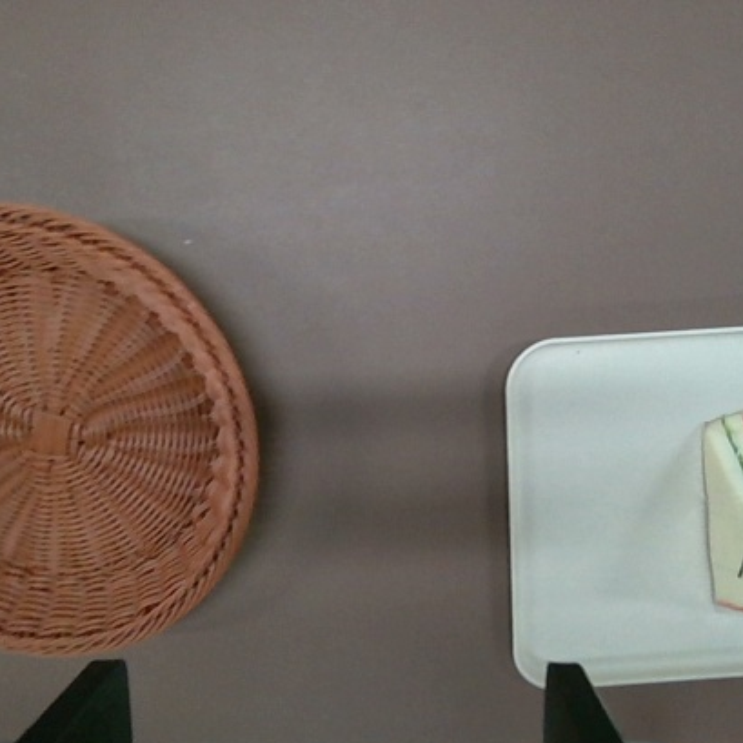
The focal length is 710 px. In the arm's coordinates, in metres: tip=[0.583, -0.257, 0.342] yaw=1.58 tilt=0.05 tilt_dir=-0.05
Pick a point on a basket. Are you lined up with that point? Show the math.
Basket: pixel (33, 440)
Where the gripper would land: (376, 419)
Error right in the image ≈ -0.237 m
Error up in the image ≈ -0.011 m
Image right, in the arm's axes = (cos(yaw), sin(yaw)) = (cos(1.58), sin(1.58)) = (-0.009, 1.000)
Image up, in the arm's axes = (-sin(yaw), cos(yaw)) = (-1.000, -0.009)
Move = error right × image right + error up × image up = -0.237 × (-0.009, 1.000) + (-0.011) × (-1.000, -0.009) = (0.013, -0.237) m
Goal = tip + move = (0.583, -0.257) + (0.013, -0.237) = (0.596, -0.494) m
Length of the move = √(0.013² + (-0.237)²) = 0.237 m
Lined up (within 0.02 m)? 0.237 ≥ 0.02, so no
